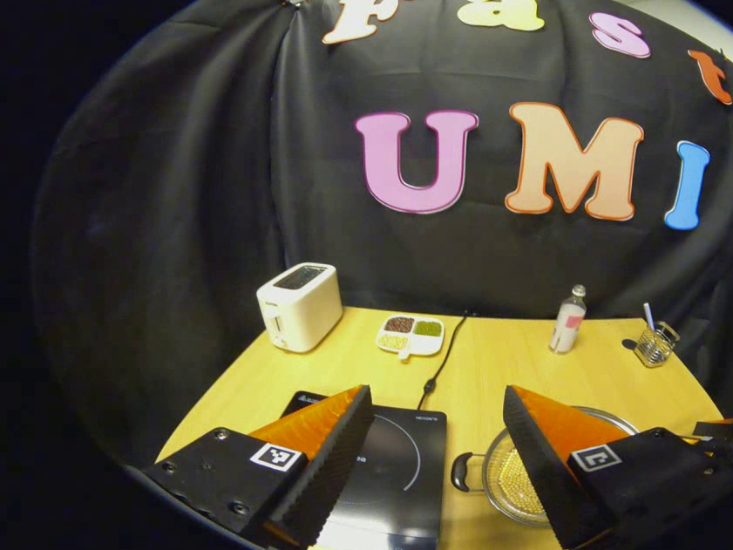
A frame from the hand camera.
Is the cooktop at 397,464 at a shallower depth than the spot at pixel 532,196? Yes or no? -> yes
